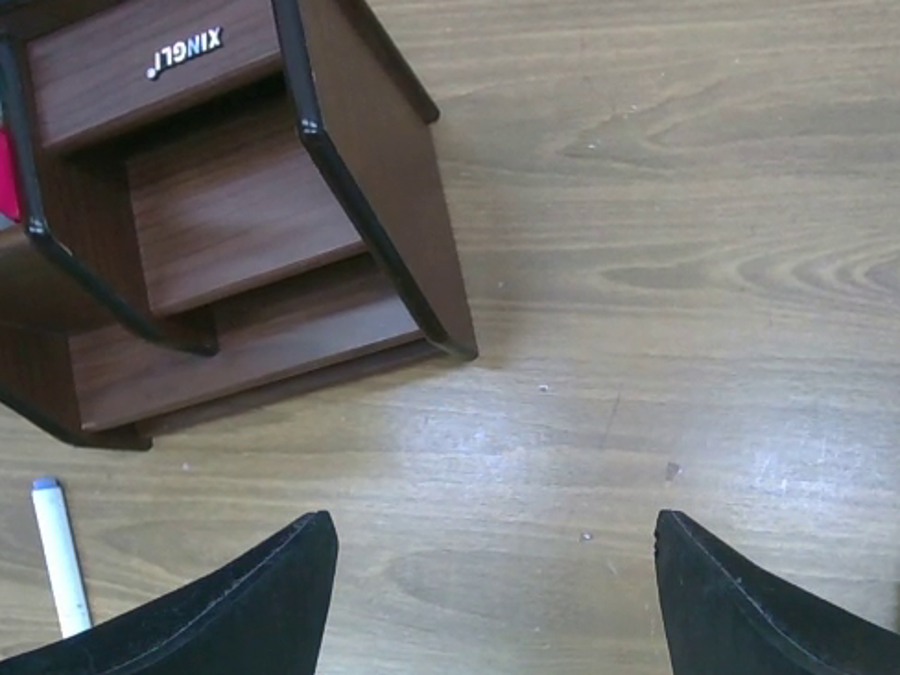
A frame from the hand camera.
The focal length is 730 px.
Query: To close up the space between the gripper and the marker seen at column 67, row 587, which way should the gripper move sideways?
Result: left
Query: Out of reach or not: with a 40 cm straight-line reach from the fingertips, is the organiser seen at column 231, row 244 out of reach? True or false?
Result: False.
Query: Is 7.1 cm forward too far, in the sense that the gripper's fingertips would go past the marker seen at column 67, row 587? True or false?
Result: False.
